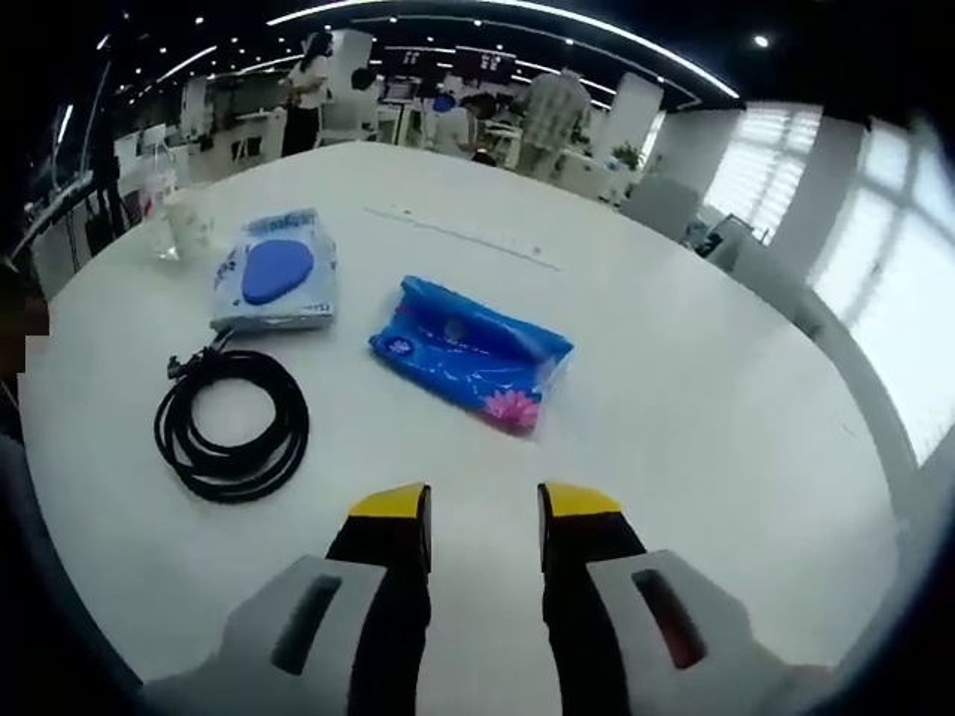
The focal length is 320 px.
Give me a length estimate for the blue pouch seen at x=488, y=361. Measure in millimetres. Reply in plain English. Estimated 123mm.
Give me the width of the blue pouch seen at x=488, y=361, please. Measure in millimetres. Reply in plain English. Roughly 69mm.
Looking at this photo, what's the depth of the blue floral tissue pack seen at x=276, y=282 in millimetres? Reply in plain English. It's roughly 236mm from the lens.
